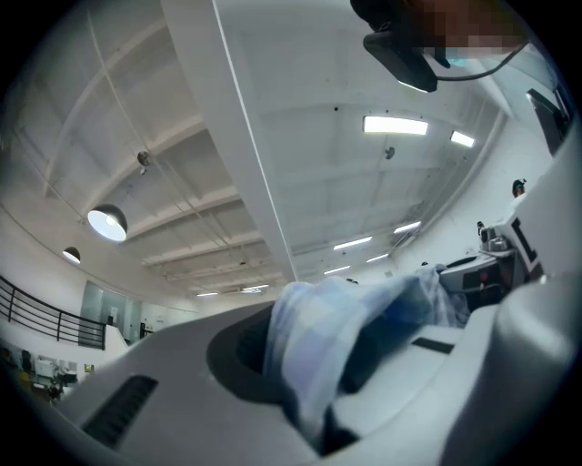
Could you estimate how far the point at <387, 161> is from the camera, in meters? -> 2.69 meters
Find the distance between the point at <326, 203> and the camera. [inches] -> 140 inches
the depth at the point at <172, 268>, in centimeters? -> 453 centimeters
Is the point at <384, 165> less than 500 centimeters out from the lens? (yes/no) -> yes
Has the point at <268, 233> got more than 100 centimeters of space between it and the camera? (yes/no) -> yes
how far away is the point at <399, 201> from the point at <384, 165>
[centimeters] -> 203 centimeters
